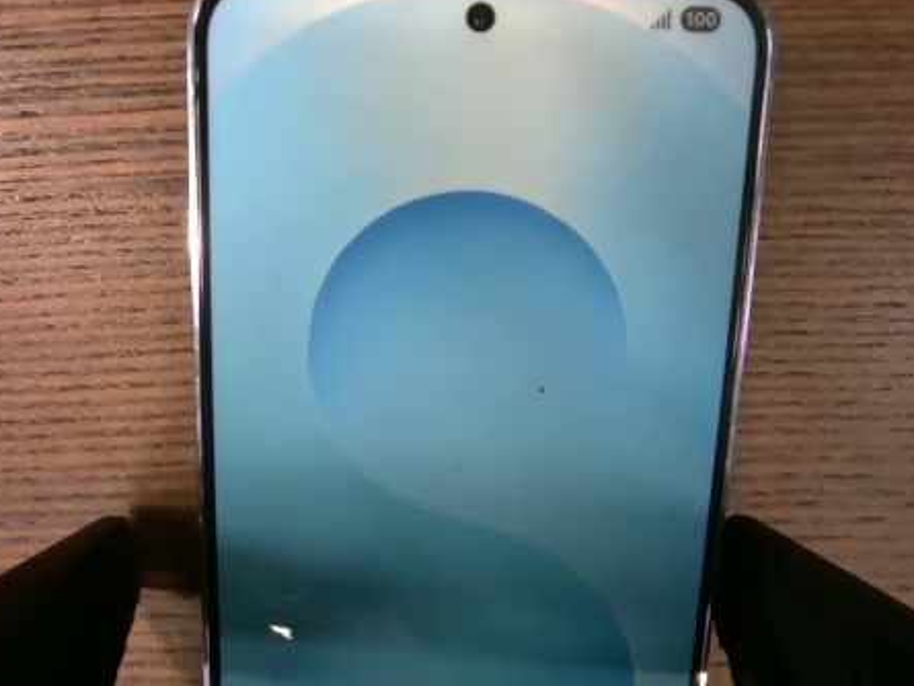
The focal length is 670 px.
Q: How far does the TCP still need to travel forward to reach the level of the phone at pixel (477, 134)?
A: 0.013 m.
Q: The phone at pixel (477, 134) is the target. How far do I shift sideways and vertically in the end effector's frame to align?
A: Right: 0.007 m, up: 0.056 m.
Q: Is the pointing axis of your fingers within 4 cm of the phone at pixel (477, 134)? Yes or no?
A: No.
